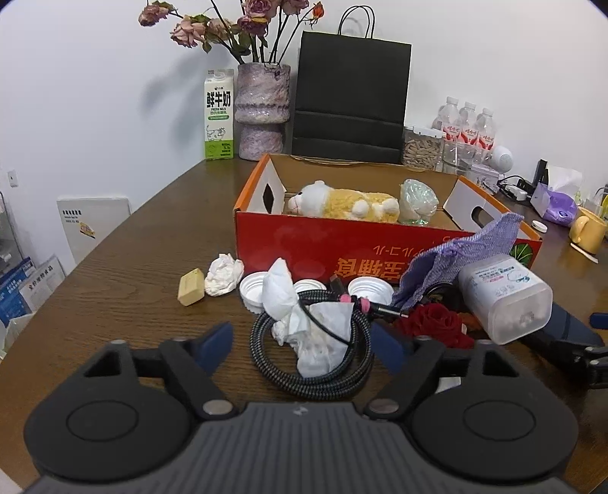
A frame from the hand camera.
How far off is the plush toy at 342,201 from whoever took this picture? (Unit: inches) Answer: Approximately 12.0 inches.
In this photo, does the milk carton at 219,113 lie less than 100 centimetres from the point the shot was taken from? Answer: yes
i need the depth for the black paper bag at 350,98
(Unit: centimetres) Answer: The depth is 56.4 centimetres.
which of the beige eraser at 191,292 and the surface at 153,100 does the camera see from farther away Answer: The surface at 153,100 is the more distant one.
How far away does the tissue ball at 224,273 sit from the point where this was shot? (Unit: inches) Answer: I'd say 9.4 inches.
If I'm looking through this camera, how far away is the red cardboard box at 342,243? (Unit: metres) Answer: Somewhere near 0.234 metres.
